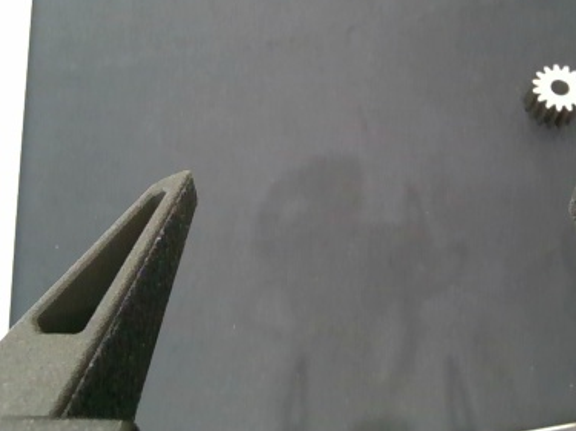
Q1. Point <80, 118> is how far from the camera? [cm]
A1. 45.6 centimeters, roughly.

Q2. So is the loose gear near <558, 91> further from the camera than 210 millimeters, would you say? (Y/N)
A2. Y.

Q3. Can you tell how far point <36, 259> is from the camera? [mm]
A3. Around 417 millimeters.

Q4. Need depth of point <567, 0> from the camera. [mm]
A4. 424 millimeters, roughly.

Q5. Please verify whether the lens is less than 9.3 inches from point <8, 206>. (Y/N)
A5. N.

